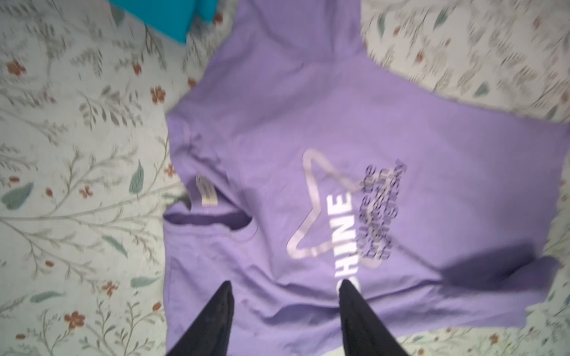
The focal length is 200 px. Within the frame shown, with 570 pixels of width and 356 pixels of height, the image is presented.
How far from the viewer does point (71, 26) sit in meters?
0.20

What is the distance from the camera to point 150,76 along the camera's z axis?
219mm

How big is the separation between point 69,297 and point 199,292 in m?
0.13

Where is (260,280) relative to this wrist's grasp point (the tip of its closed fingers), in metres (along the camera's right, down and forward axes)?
(-0.031, 0.072, 0.161)

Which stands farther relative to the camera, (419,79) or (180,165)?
(419,79)

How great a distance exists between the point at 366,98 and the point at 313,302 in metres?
0.27

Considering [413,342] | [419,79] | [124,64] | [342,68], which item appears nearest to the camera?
[124,64]

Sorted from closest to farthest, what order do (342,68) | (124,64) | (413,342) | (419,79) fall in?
(124,64), (342,68), (419,79), (413,342)

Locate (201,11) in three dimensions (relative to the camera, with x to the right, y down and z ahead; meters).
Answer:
(-0.082, -0.153, 0.197)

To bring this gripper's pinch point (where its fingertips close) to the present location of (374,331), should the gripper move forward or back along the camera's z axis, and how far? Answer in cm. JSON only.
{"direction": "back", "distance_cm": 2.9}

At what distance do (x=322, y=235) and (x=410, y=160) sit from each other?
16.1cm

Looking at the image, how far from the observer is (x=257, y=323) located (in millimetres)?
259

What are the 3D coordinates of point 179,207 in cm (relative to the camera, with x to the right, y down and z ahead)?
(-12.2, 3.2, 23.0)

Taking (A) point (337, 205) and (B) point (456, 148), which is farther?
(B) point (456, 148)

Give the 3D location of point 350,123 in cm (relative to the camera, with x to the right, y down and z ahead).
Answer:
(8.6, -6.8, 26.6)

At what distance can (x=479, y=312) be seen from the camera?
0.30 metres

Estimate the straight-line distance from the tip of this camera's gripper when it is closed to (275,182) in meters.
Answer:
0.17

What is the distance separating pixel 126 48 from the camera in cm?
21.3

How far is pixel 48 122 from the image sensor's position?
0.671ft

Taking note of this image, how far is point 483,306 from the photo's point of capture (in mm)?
301

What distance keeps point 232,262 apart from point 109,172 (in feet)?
0.55

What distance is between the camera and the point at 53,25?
200 mm

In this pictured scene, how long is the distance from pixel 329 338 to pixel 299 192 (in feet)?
0.64

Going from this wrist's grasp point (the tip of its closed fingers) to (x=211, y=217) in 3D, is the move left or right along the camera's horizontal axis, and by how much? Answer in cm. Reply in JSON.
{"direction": "left", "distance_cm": 8.5}

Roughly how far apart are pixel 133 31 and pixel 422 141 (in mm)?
381

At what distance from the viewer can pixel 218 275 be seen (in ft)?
0.81
